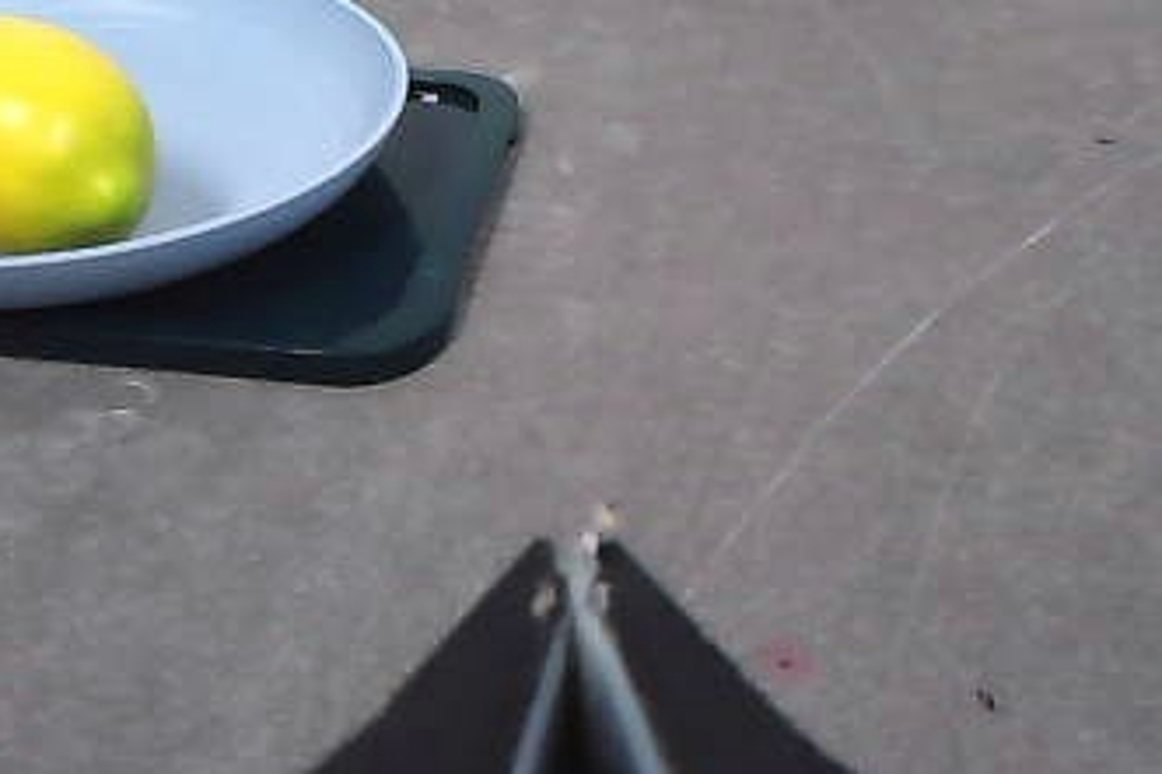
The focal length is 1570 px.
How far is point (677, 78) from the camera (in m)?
0.53
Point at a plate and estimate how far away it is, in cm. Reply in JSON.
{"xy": [271, 85], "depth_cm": 47.4}
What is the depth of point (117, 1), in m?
0.50
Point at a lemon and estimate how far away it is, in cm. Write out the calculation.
Position in the image: (12, 124)
Endpoints: (14, 19), (14, 250)
Size in pixels = 250 - 19 = 231 px
Real size ≈ 5.8 cm
Depth = focal length · real size / size in pixels = 1570 · 5.8 / 231 = 39.4 cm
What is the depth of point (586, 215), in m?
0.45
